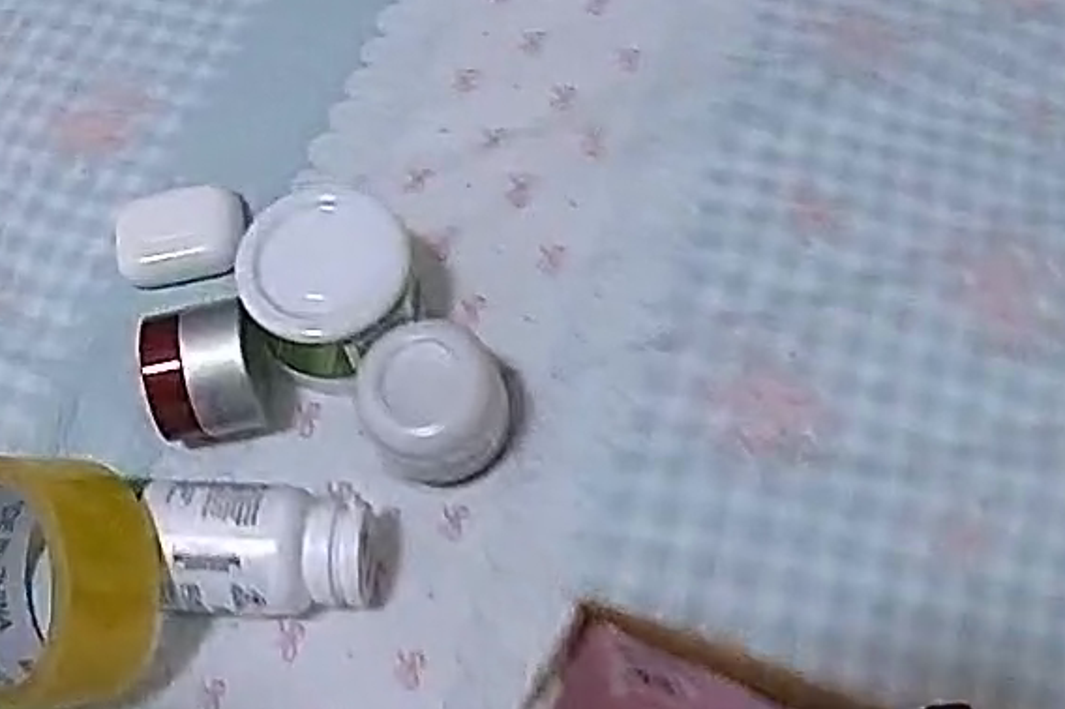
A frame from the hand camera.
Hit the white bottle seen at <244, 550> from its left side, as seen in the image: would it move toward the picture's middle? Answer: Yes
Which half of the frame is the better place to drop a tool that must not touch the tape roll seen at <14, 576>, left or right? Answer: Right
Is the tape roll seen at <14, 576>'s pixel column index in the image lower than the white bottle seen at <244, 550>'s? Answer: Yes
